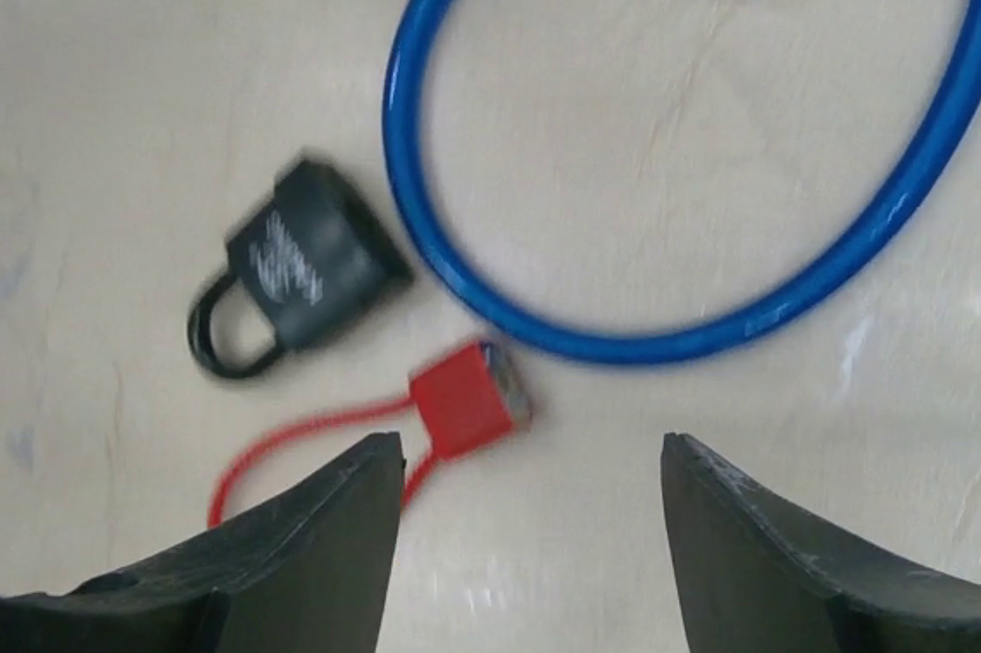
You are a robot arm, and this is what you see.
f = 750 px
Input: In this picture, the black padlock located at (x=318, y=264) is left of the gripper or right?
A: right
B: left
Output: B
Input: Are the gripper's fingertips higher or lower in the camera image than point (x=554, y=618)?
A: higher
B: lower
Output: A
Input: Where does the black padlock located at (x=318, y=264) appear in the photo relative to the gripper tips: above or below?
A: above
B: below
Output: A
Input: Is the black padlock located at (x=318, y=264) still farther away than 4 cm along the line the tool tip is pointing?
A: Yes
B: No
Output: A
